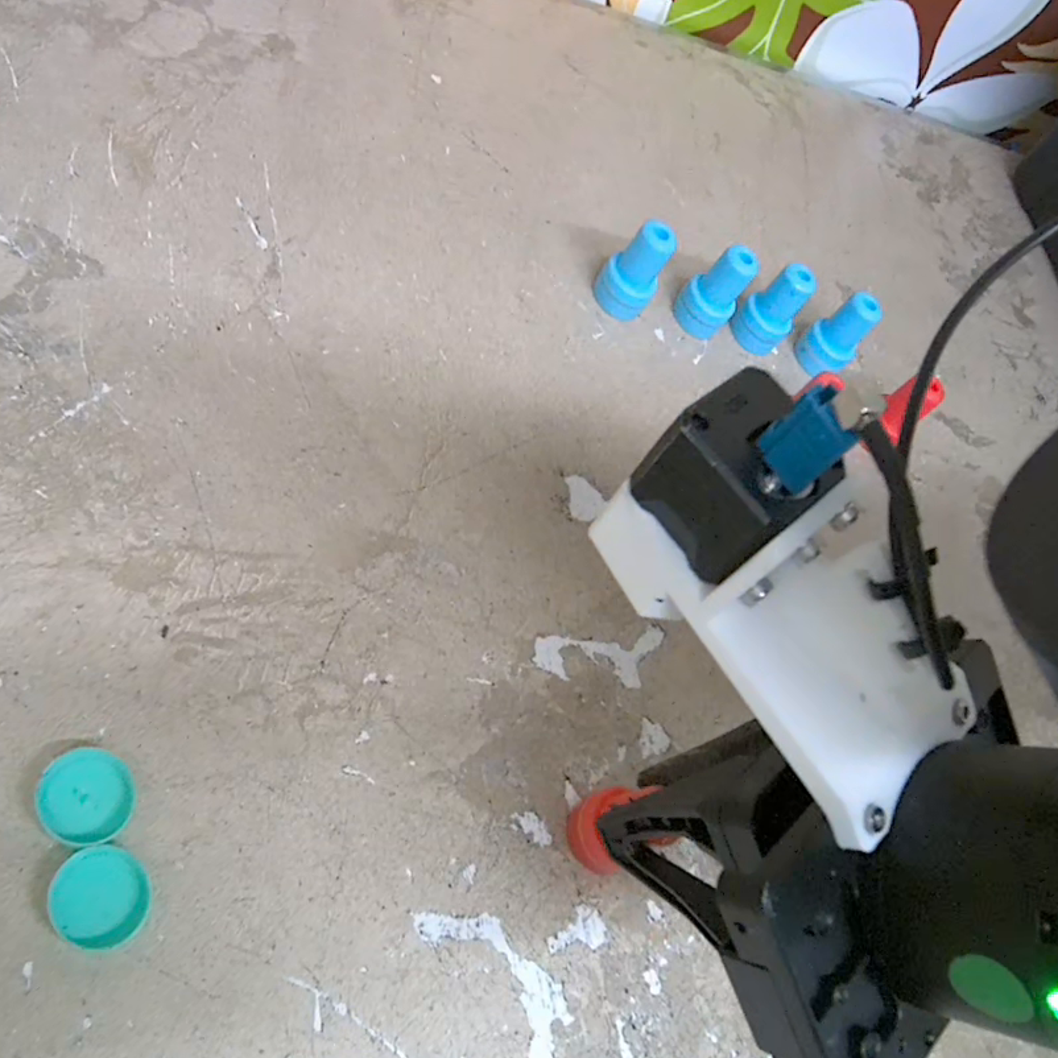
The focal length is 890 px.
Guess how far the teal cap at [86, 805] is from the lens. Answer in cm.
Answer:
About 25.1 cm.
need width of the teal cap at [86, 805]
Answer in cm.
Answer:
About 2.6 cm.
